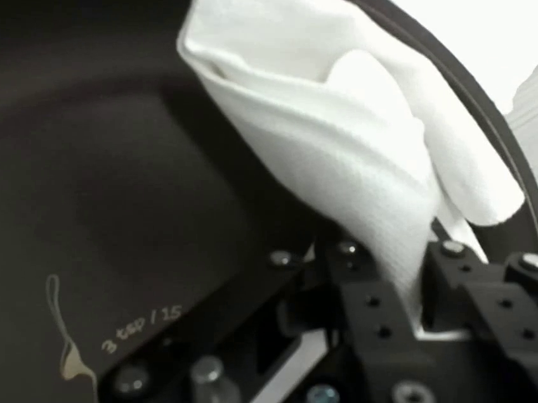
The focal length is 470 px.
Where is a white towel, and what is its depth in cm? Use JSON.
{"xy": [342, 107], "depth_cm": 12.8}
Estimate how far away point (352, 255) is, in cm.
12.5
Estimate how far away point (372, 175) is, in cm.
12.8
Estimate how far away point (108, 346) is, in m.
0.190
